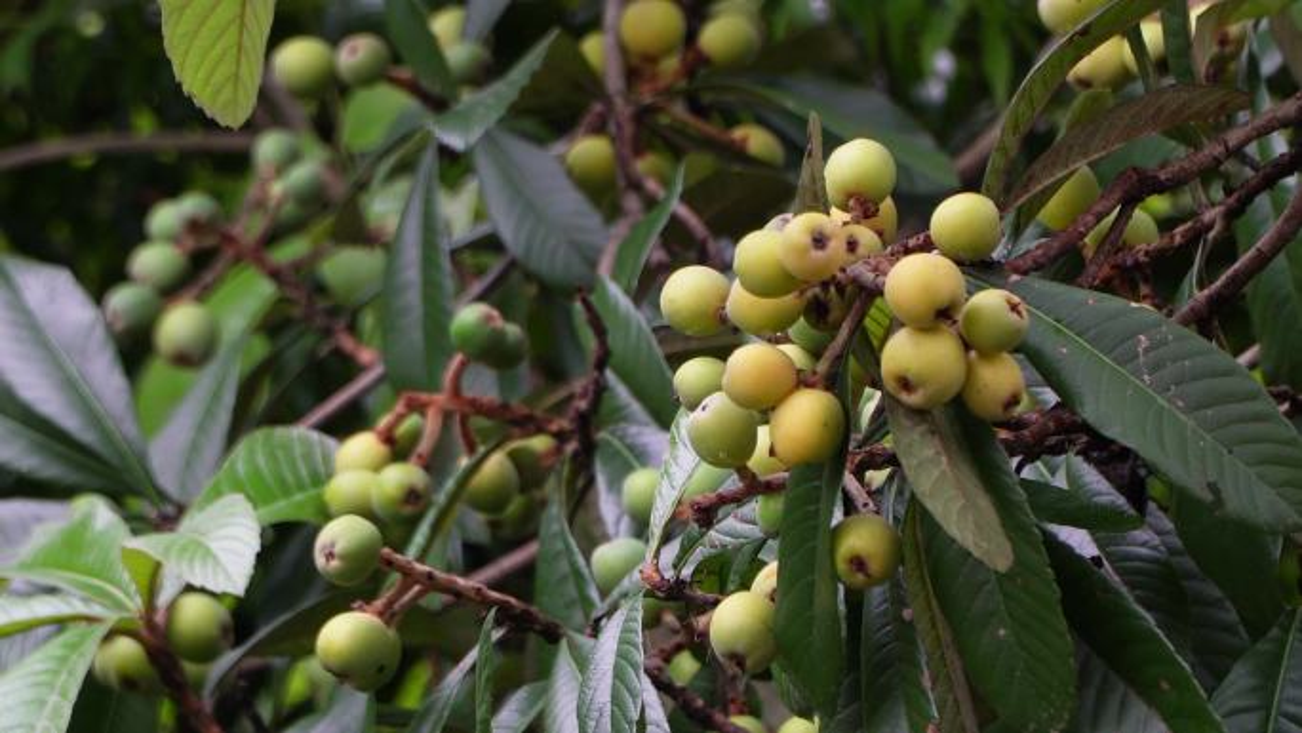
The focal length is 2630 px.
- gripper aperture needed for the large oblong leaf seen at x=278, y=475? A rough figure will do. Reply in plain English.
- The large oblong leaf seen at x=278, y=475 is roughly 4cm across.
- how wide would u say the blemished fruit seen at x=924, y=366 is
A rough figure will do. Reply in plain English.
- To fit around the blemished fruit seen at x=924, y=366, the fingers should spread 3cm.
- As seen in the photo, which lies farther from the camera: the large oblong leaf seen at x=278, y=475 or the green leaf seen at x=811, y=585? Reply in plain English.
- Checking the large oblong leaf seen at x=278, y=475 against the green leaf seen at x=811, y=585, the farther from the camera turns out to be the large oblong leaf.
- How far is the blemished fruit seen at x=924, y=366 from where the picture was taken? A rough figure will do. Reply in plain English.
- The camera is separated from the blemished fruit seen at x=924, y=366 by 83cm.
